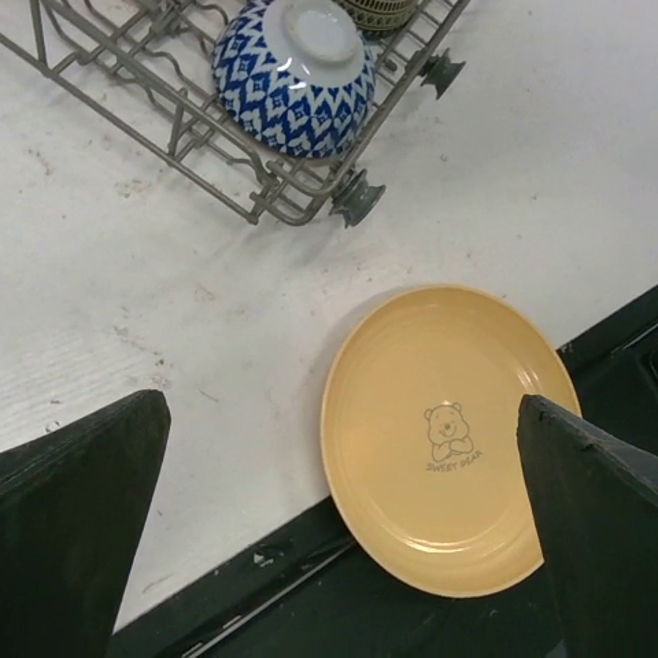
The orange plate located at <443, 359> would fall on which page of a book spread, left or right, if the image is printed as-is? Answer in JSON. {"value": "right"}
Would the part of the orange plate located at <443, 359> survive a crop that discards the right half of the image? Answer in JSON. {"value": "no"}
